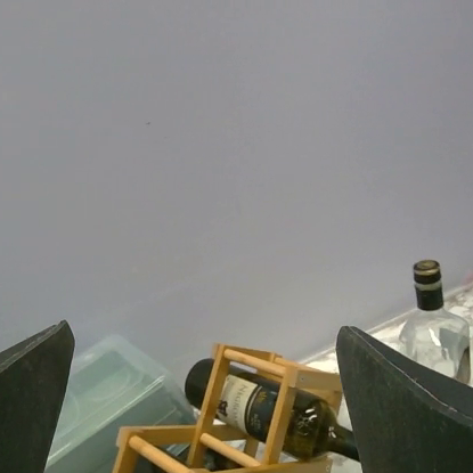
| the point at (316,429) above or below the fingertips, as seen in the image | below |
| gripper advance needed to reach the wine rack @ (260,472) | 54 millimeters |
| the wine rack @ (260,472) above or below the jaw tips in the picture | below |
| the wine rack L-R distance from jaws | right: 42 millimeters |
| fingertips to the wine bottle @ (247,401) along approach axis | 150 millimeters |
